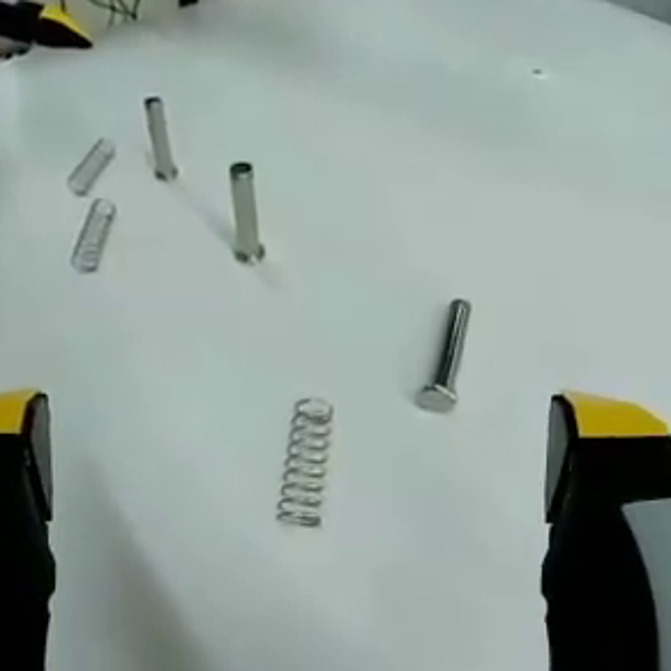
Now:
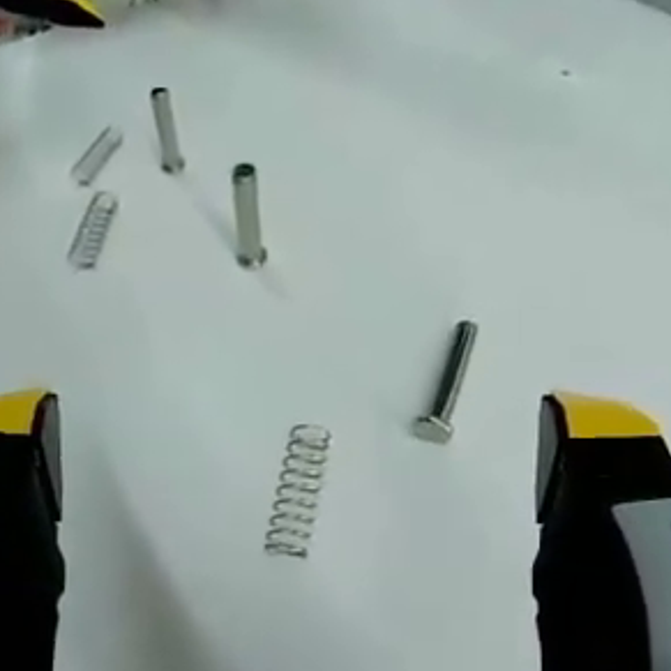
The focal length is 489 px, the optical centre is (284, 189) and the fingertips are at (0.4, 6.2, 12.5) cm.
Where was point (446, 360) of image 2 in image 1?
[444, 335]
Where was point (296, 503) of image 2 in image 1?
[304, 474]
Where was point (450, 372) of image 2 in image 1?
[449, 346]
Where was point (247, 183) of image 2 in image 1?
[245, 180]
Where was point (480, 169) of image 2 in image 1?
[462, 164]
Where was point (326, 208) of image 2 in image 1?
[316, 205]
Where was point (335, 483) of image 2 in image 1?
[339, 453]
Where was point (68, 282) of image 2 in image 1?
[69, 286]
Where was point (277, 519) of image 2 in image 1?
[287, 489]
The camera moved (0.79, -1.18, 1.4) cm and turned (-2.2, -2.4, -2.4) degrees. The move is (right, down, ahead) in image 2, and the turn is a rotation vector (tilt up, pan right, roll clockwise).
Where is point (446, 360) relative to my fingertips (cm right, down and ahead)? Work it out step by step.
Same point in image 1: (444, 335)
Lens distortion: too large to triangulate
Depth by eye ~ 20.4 cm
Right of the camera ~ 7.4 cm
Down from the camera ~ 7.8 cm
Offset = (right, down, depth) - fingertips = (7.4, 7.8, 20.4) - (0.4, 6.2, 12.5) = (7.0, 1.6, 7.9) cm
If I closed now, would that point be between the fingertips? no
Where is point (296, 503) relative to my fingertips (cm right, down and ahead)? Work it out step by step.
Same point in image 1: (304, 474)
Lens distortion: too large to triangulate
Depth by eye ~ 15.6 cm
Right of the camera ~ 0.4 cm
Down from the camera ~ 11.8 cm
Offset = (right, down, depth) - fingertips = (0.4, 11.8, 15.6) - (0.4, 6.2, 12.5) = (0.0, 5.6, 3.1) cm
If I closed now, would that point be between the fingertips? no
